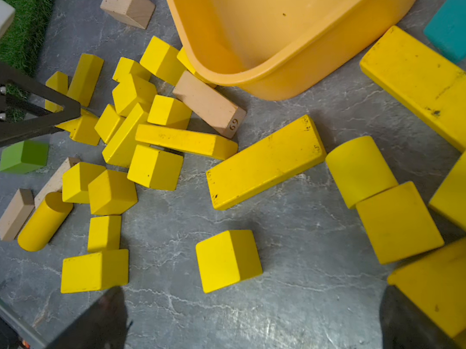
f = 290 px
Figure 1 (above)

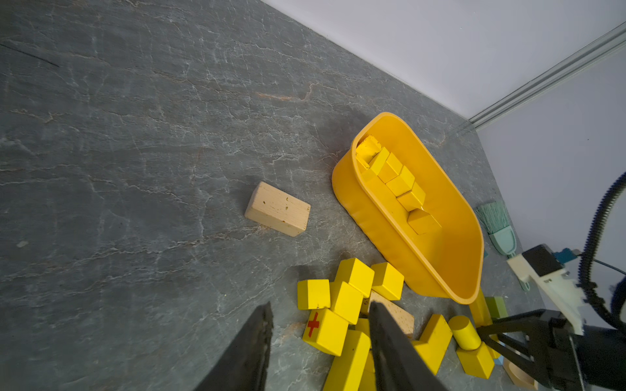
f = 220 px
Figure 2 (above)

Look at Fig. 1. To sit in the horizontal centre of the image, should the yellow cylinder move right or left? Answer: Right.
